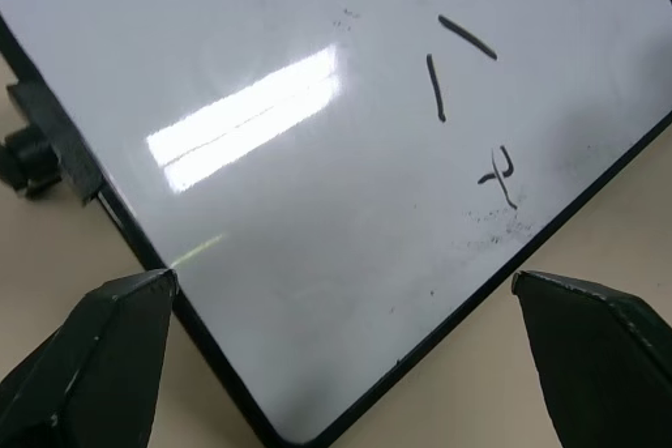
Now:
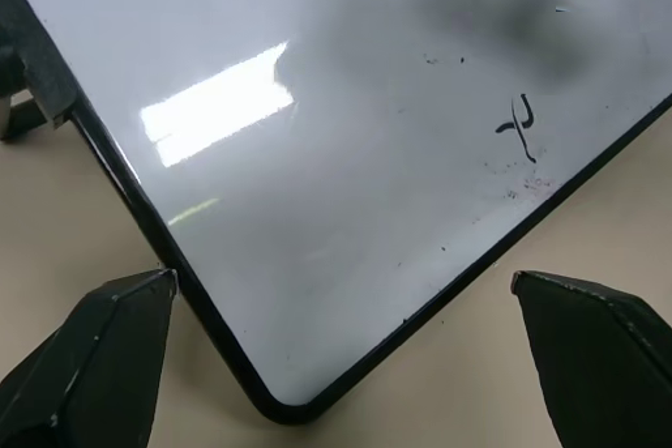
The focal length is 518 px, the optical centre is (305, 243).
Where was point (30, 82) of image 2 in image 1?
[62, 171]
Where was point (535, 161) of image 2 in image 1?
[516, 207]
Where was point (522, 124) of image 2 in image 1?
[503, 174]
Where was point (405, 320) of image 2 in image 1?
[398, 361]
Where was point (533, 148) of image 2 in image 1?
[513, 195]
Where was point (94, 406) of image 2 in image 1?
on the gripper
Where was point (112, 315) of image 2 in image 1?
on the gripper
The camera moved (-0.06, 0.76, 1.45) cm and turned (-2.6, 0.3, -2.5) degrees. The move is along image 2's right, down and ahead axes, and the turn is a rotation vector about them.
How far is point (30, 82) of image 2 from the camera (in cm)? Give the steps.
Match in image 1: (62, 171)
Lens distortion: small
With the camera's turn undone = (62, 171) rotated by (2.6, -0.3, 2.5) degrees = (61, 136)
Parallax in y = 136 − 82 = 54 px
Pixels from centre = 136 − 243 = -107 px
Depth = (focal length × move down − pixels from centre × move ahead) / parallax = (518 × 0.76 − (-107) × 1.45) / 54 = (393.68 − (-155.15)) / 54 = 548.83 / 54 = 10.2 cm
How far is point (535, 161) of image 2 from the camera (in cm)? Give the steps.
Match in image 1: (516, 207)
Lens distortion: small
With the camera's turn undone = (516, 207) rotated by (2.6, -0.3, 2.5) degrees = (516, 193)
Parallax in y = 193 − 161 = 32 px
Pixels from centre = 193 − 243 = -50 px
Depth = (focal length × move down − pixels from centre × move ahead) / parallax = (518 × 0.76 − (-50) × 1.45) / 32 = (393.68 − (-72.5)) / 32 = 466.18 / 32 = 14.6 cm
